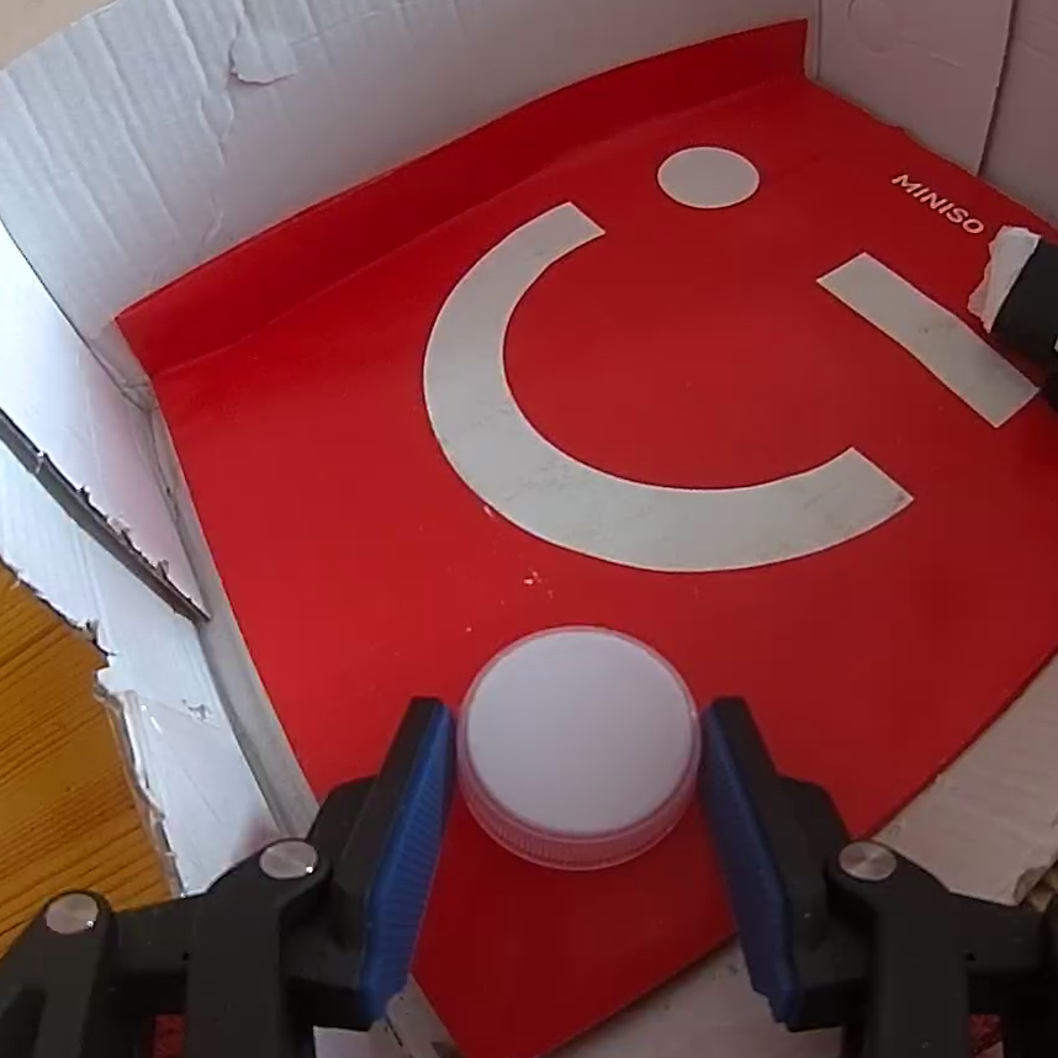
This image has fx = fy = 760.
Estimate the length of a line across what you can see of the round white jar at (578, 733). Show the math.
True span ≈ 4.1 cm
Endpoints: (578, 627), (578, 872)
Span in pixels = 872 − 627 = 245 px
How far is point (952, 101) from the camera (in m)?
0.202
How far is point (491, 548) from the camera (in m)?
0.158
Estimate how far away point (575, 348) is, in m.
0.187
